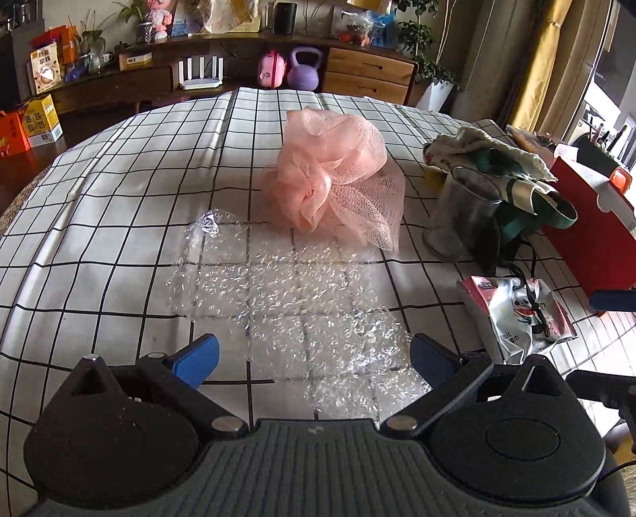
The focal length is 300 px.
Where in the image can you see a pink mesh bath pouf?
(334, 179)

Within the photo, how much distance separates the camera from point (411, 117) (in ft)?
1.662

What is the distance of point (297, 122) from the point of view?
0.209 metres

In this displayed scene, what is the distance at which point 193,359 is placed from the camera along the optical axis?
0.353ft

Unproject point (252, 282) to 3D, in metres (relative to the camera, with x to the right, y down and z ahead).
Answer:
(-0.045, 0.013, 0.209)

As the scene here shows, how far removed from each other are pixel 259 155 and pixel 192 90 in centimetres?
142.5

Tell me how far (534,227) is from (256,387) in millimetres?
301

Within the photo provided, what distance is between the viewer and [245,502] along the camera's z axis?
0.035 meters

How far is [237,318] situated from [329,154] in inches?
5.20

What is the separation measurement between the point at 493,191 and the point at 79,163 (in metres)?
0.466

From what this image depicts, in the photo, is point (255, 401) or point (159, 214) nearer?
point (255, 401)

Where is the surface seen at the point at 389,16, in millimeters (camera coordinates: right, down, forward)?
(434, -1449, 1249)

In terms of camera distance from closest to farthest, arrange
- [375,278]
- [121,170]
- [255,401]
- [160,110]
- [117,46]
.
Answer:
[255,401]
[375,278]
[121,170]
[160,110]
[117,46]

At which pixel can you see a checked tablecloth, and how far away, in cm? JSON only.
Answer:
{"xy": [119, 206], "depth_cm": 24.0}

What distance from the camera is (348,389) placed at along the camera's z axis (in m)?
0.167

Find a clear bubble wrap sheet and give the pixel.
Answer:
(294, 302)

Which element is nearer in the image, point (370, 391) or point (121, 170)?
point (370, 391)

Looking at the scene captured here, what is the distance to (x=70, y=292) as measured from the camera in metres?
0.173

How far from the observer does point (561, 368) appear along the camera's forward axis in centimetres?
19.2

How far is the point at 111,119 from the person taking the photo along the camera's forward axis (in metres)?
1.326
